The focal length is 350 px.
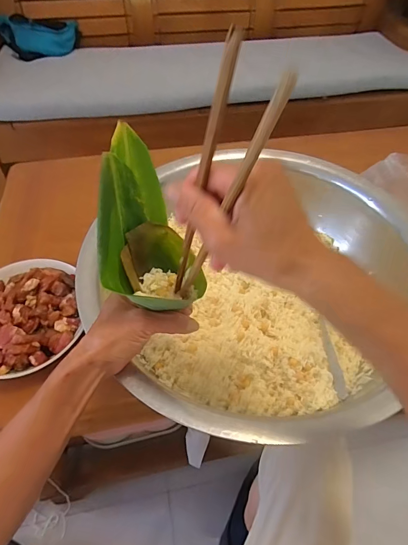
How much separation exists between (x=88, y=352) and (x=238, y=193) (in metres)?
0.187

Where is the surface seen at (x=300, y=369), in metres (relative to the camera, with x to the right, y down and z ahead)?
(0.108, 0.108, 0.390)

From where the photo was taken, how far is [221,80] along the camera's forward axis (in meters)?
1.150

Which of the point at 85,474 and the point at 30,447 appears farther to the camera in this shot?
the point at 85,474

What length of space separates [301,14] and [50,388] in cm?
166.7

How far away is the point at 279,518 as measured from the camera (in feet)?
1.319

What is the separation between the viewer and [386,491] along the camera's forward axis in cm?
75.2

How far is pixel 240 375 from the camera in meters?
0.398

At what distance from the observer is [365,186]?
0.502 m

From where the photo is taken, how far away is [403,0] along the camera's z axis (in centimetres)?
154.2

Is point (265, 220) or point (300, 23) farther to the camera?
point (300, 23)

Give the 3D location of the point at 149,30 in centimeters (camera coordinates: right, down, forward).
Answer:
(-20.6, -91.9, 133.5)

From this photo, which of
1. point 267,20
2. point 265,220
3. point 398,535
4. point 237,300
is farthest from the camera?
point 267,20

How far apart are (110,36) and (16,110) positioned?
1.829ft

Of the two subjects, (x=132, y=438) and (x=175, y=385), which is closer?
(x=175, y=385)

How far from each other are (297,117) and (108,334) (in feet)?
3.797

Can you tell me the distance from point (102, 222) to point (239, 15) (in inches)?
58.82

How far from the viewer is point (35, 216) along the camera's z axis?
638mm

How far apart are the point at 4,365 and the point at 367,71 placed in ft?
4.219

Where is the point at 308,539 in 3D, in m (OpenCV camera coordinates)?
(0.112, 0.286, 0.377)

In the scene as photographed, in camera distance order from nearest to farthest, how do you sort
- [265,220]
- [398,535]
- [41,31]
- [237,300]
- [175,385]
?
[265,220] < [175,385] < [237,300] < [398,535] < [41,31]

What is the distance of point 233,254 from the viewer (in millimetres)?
212

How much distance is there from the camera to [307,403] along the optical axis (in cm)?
36.2
